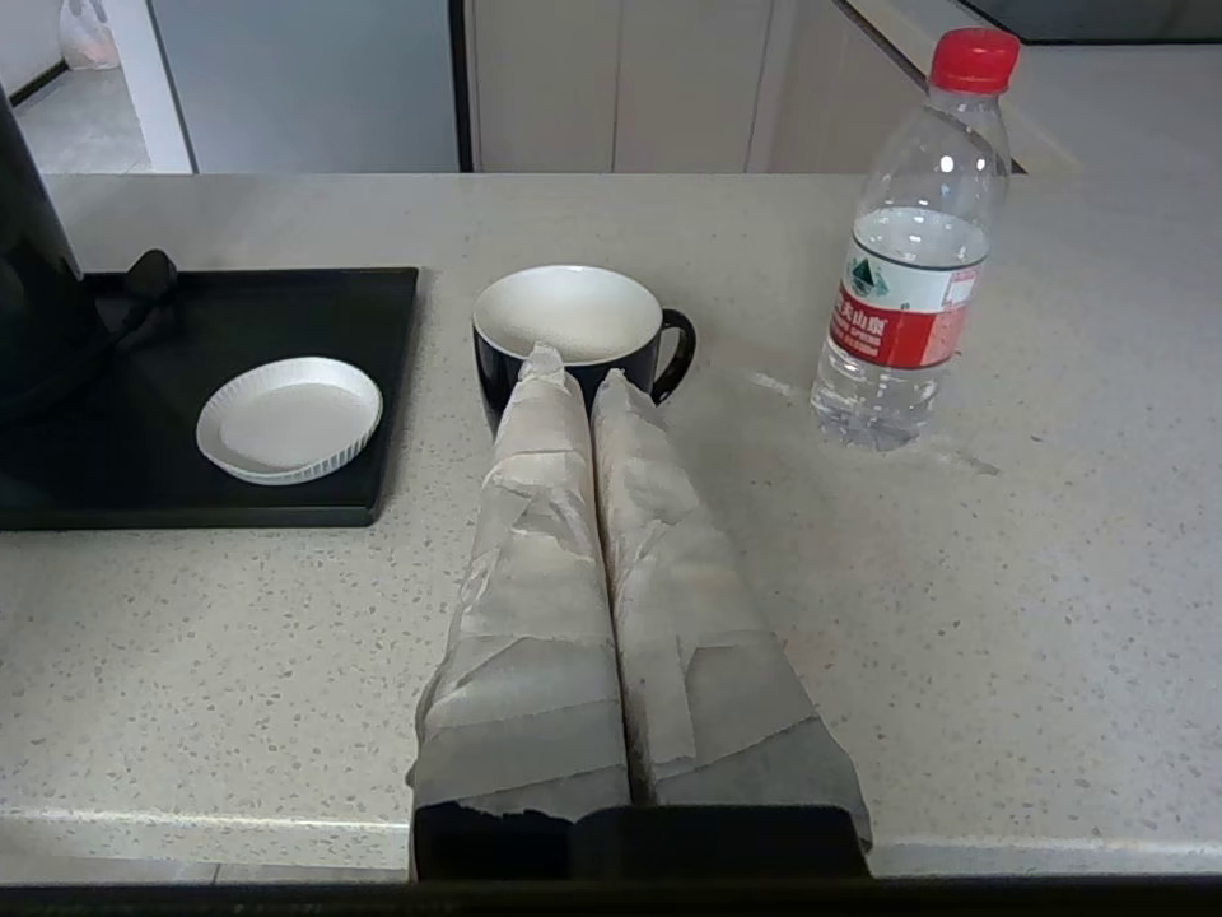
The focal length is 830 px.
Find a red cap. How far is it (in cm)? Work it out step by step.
Location: (974, 59)
Edges: (934, 52), (1014, 68)
Size in pixels = √((1014 − 934)² + (68 − 52)²) = 82 px
Real size ≈ 3.1 cm
Distance from the camera = focal length × real size ÷ size in pixels = 830 × 3.1 ÷ 82 = 31.4 cm
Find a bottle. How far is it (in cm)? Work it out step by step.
Location: (934, 189)
Edges: (857, 216), (986, 255)
Size in pixels = √((986 − 857)² + (255 − 216)²) = 135 px
Real size ≈ 5.8 cm
Distance from the camera = focal length × real size ÷ size in pixels = 830 × 5.8 ÷ 135 = 35.7 cm
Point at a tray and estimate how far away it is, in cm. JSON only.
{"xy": [97, 466], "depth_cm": 44.5}
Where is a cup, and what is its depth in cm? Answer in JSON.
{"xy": [583, 310], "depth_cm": 42.3}
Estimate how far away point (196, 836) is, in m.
0.314
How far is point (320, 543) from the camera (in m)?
0.409
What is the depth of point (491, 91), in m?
1.776
